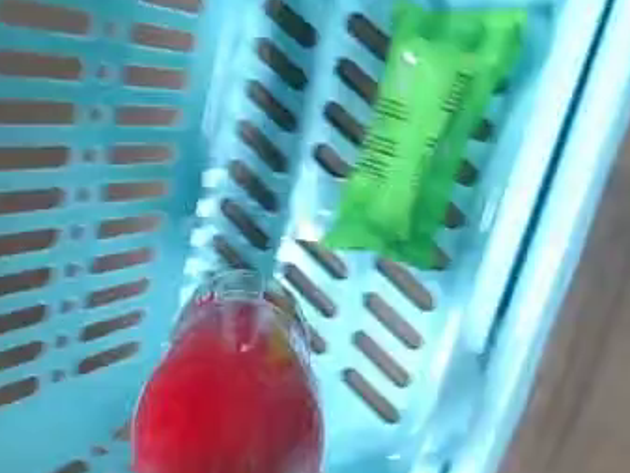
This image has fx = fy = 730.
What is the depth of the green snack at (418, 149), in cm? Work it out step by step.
Real size ≈ 11.4 cm
Endpoints: (385, 256), (463, 10)
Size in the image = √((463 - 385)² + (256 - 10)²) = 258 px
Depth = focal length · real size / size in the image = 730 · 11.4 / 258 = 32.3 cm
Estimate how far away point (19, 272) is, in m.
0.320
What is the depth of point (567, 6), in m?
0.164
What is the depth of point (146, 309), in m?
0.412
